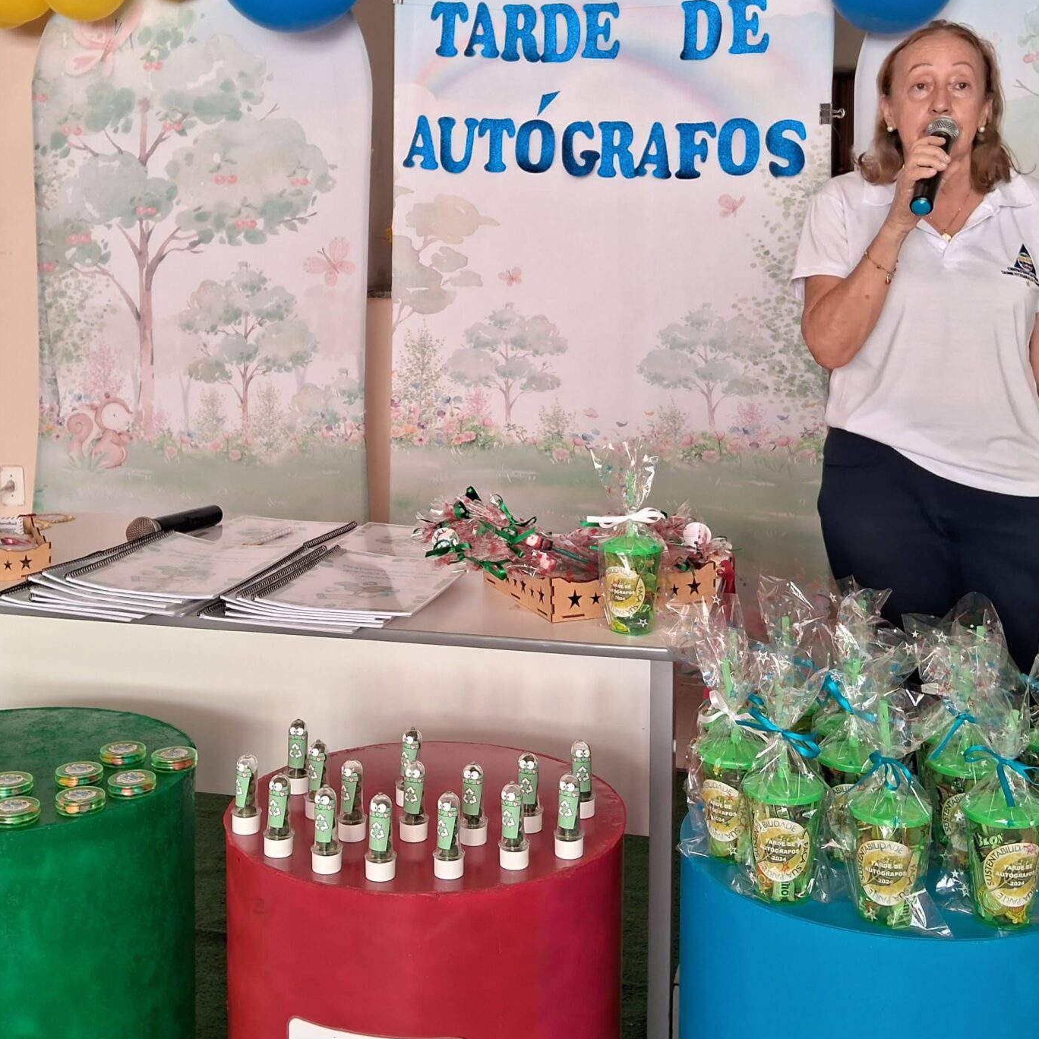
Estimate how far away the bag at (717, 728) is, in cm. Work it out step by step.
Edges: (712, 602), (736, 859)
Real span ≈ 26.3 cm
Span in the image = √((736 - 712)² + (859 - 602)²) = 258 px
Focal length ≈ 1460 px
Distance from the camera = focal length · real span / span in the image = 1460 · 26.3 / 258 = 148.8 cm
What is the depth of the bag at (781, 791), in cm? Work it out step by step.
Edges: (784, 655), (781, 903)
Real span ≈ 23.5 cm
Span in the image = √((784 - 781)² + (903 - 655)²) = 248 px
Distance from the camera = focal length · real span / span in the image = 1460 · 23.5 / 248 = 138.3 cm
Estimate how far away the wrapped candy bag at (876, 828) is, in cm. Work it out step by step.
Edges: (867, 725), (930, 928)
Real span ≈ 19.6 cm
Span in the image = √((930 - 867)² + (928 - 725)²) = 213 px
Distance from the camera = focal length · real span / span in the image = 1460 · 19.6 / 213 = 134.3 cm
